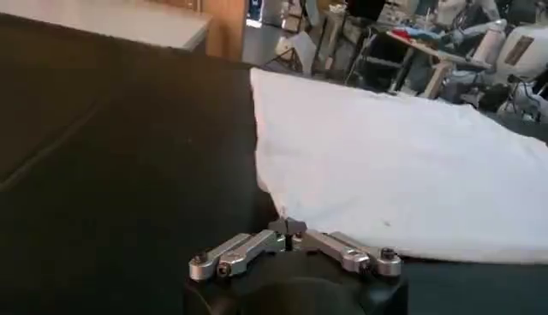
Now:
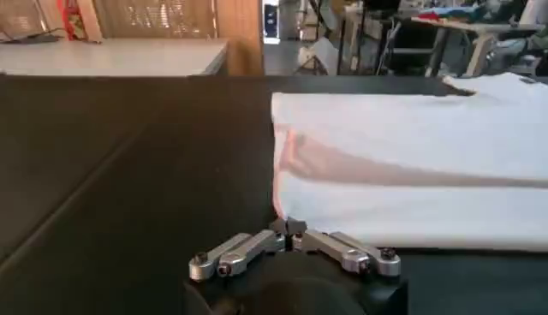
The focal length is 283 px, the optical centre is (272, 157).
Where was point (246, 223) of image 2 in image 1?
[209, 191]
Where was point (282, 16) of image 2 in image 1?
[268, 0]
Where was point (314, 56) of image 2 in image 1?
[292, 48]
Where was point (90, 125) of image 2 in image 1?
[62, 78]
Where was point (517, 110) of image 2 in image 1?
[446, 134]
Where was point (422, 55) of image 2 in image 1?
[391, 68]
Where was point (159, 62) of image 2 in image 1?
[137, 25]
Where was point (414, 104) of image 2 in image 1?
[369, 114]
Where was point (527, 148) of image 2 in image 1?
[444, 165]
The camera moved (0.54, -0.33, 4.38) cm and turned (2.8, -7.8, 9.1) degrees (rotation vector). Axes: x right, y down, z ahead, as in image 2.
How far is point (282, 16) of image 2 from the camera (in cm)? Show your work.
Same point in image 1: (268, 0)
Lens distortion: small
With the camera's turn undone = (268, 0) rotated by (-2.8, 7.8, -9.1) degrees = (283, 17)
Parallax in x = 283 - 282 = 1 px, too small to triangulate
Depth ≈ 506.1 cm
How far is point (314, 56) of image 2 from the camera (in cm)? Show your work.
Same point in image 1: (292, 48)
Lens distortion: small
With the camera's turn undone = (292, 48) rotated by (-2.8, 7.8, -9.1) degrees = (314, 57)
Parallax in y = 57 - 56 = 1 px, too small to triangulate
Depth ≈ 363.8 cm
